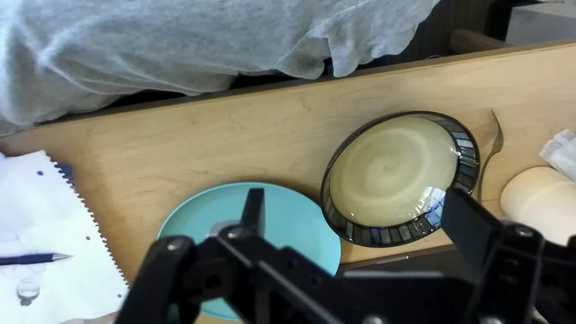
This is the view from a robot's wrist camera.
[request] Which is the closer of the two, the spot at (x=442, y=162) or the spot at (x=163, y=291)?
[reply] The spot at (x=163, y=291)
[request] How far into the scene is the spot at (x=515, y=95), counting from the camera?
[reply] 0.42m
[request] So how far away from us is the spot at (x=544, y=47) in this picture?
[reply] 0.39m
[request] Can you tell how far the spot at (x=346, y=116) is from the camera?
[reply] 0.41m
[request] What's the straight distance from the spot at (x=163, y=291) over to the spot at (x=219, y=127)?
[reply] 0.32m
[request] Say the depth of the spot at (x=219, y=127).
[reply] 0.40m
